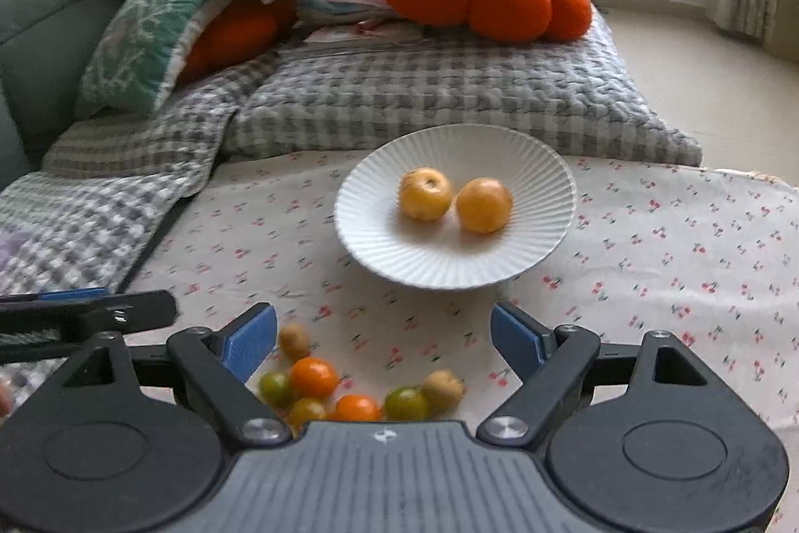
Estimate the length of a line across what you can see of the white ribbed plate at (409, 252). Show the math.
True size ≈ 21.0 cm
Edges: (335, 207), (574, 207)
Size in the image = 574 - 335 = 239 px
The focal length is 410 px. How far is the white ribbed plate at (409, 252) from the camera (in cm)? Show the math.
Distance = focal length * true size / size in the image = 410 * 21.0 / 239 = 36.0 cm
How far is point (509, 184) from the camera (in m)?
0.387
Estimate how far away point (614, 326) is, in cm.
28.0
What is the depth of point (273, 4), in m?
0.658
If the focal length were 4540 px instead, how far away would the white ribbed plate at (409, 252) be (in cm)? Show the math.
Distance = focal length * true size / size in the image = 4540 * 21.0 / 239 = 398.9 cm
